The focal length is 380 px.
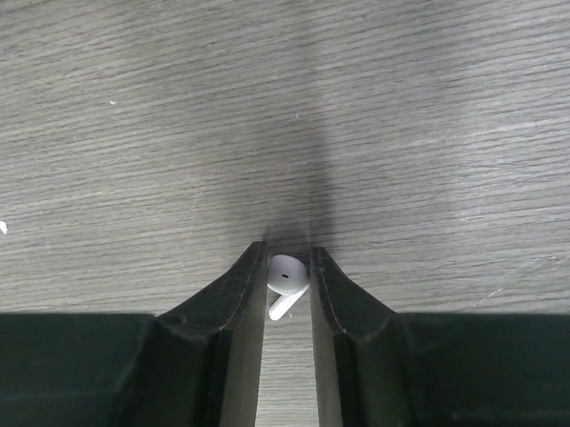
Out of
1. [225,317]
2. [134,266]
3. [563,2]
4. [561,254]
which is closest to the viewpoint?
[225,317]

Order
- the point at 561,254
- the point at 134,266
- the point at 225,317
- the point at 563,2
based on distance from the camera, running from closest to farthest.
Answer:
the point at 225,317, the point at 563,2, the point at 561,254, the point at 134,266

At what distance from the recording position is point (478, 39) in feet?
0.385

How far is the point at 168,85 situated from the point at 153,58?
10mm

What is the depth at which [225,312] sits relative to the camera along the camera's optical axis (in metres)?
0.081

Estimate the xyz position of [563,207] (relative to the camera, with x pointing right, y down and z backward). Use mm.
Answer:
(100, -2, -131)

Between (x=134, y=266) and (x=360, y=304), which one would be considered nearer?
(x=360, y=304)

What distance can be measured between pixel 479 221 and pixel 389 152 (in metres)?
0.043

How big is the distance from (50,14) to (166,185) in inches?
2.85

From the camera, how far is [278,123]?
13.6 centimetres

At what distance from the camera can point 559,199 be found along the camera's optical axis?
0.426ft

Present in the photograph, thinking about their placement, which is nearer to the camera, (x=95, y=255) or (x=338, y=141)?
(x=338, y=141)

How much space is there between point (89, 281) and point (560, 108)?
19.9cm

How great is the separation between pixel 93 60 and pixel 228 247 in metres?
0.087

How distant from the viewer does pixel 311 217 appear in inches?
5.74

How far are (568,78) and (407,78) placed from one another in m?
0.051

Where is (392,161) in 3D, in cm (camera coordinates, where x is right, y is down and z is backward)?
(3.9, -1.9, -13.4)

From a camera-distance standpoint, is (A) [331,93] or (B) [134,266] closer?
(A) [331,93]

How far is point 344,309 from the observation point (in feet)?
0.270

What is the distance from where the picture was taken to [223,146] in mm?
141

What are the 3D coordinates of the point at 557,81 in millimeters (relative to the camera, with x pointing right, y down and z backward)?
(89, -43, -118)

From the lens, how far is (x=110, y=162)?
15.0 centimetres

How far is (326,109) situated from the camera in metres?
0.132
